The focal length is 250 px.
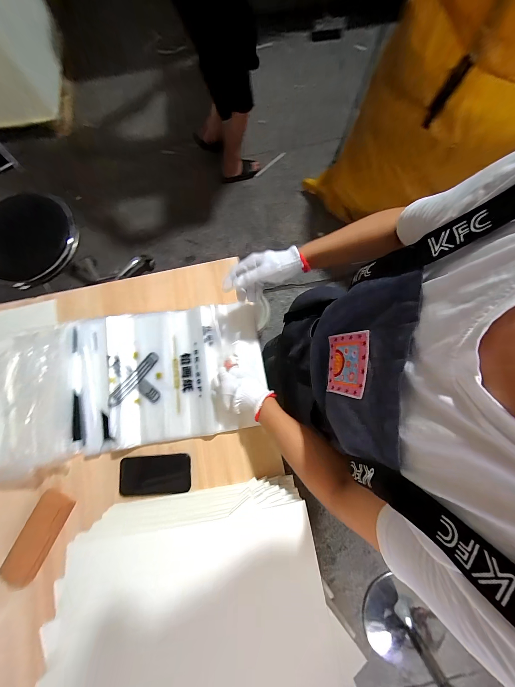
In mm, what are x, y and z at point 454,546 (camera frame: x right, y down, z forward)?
(139, 144, 175)

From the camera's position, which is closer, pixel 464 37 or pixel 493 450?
pixel 493 450

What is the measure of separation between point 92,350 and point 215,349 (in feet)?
0.98

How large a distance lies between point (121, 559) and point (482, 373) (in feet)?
1.67

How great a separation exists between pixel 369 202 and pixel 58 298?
1.47m

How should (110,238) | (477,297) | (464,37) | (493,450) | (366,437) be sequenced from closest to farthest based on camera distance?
(493,450), (477,297), (366,437), (464,37), (110,238)

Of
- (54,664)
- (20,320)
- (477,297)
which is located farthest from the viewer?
(20,320)

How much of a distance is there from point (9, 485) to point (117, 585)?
387 mm

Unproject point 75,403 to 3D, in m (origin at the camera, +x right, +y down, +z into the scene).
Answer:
(-0.423, 0.139, 0.576)

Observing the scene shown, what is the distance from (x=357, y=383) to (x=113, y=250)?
1954mm

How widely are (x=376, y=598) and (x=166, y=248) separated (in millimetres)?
2251

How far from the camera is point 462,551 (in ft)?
0.56

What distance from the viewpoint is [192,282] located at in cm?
65.1

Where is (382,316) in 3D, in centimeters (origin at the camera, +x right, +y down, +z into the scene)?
(13.8, -3.0, 27.4)

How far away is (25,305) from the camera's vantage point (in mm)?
629

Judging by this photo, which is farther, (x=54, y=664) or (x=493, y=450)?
(x=54, y=664)

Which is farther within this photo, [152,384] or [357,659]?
[152,384]

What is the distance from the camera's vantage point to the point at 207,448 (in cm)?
55.7

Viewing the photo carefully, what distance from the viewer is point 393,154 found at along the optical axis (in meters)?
1.14

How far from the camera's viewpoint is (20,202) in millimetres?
887

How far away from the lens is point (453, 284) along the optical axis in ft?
0.70

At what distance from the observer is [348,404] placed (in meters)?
0.30

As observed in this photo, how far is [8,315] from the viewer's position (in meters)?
0.62
